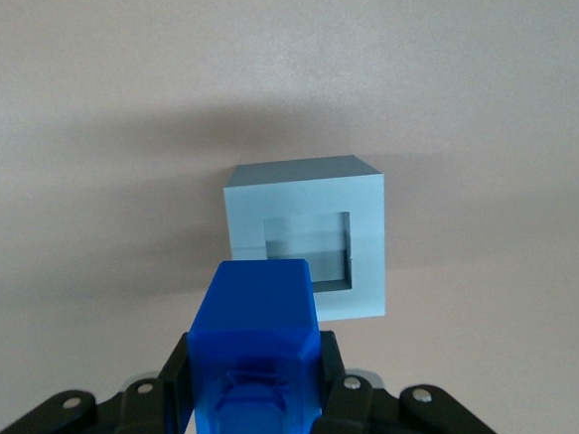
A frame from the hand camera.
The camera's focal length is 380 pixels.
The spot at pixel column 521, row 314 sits 33.7 cm from the camera.
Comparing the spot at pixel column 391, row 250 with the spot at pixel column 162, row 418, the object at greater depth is the spot at pixel column 391, row 250.
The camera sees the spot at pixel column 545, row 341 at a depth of 34.6 cm.
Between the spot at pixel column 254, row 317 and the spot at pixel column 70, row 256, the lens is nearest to the spot at pixel column 254, row 317.
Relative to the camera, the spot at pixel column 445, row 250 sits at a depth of 31.7 cm.
